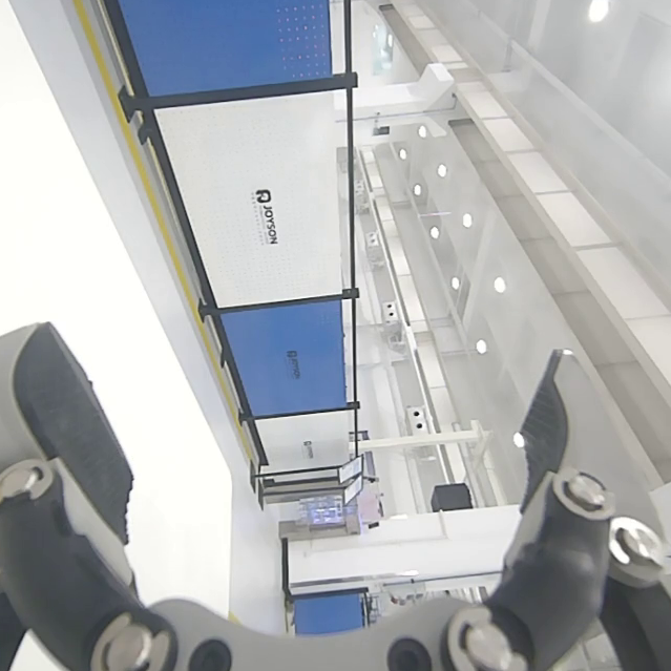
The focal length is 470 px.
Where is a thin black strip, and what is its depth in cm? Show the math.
Pixel: (334, 82)
Endpoints: (132, 105), (357, 80)
Size in pixels = sqrt((357 - 132)**2 + (105 - 80)**2) = 226 px
Physical size ~ 98.9 cm
Depth = focal length * physical size / size in pixels = 470 * 98.9 / 226 = 205.7 cm
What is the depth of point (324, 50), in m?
2.081
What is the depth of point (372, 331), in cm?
607.2
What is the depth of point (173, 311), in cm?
236.4
